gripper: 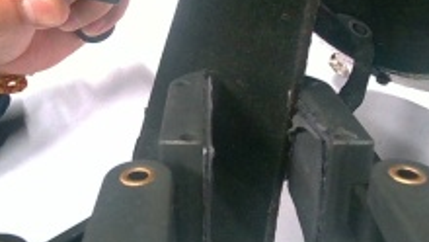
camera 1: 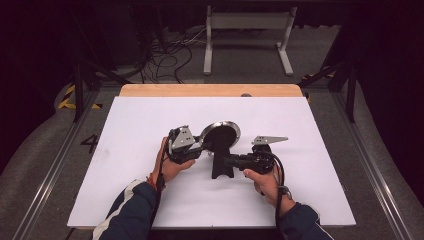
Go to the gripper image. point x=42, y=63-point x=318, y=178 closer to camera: point x=318, y=178
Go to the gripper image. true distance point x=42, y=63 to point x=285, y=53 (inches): 8.4
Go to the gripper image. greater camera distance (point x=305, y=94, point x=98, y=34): point x=98, y=34
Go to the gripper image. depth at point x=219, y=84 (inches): 3.9
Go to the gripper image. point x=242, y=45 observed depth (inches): 3.7
